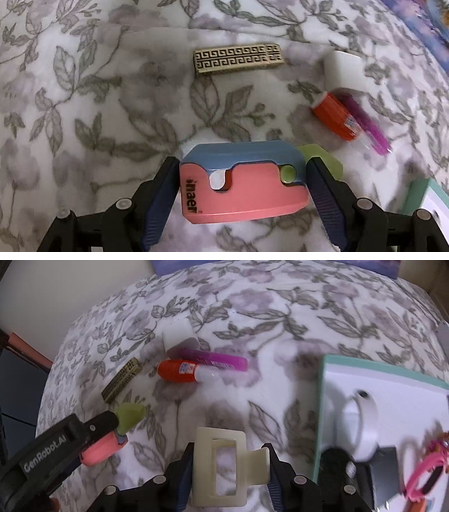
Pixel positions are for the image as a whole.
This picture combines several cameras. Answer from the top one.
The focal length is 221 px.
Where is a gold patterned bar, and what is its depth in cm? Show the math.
Pixel: (238, 63)
Opposite edges: (236, 44), (239, 70)
Size in pixels = sqrt((239 - 236)^2 + (70 - 44)^2) = 26 px
Real size: about 2.4 cm
Distance from the camera = focal length * real size / size in pixels = 221 * 2.4 / 26 = 20.4 cm
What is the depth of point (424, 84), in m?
0.272
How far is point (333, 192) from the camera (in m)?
0.079
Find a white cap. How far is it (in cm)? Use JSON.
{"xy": [345, 73], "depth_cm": 19.9}
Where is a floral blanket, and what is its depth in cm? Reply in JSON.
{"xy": [99, 37], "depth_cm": 17.6}
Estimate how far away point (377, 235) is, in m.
0.053
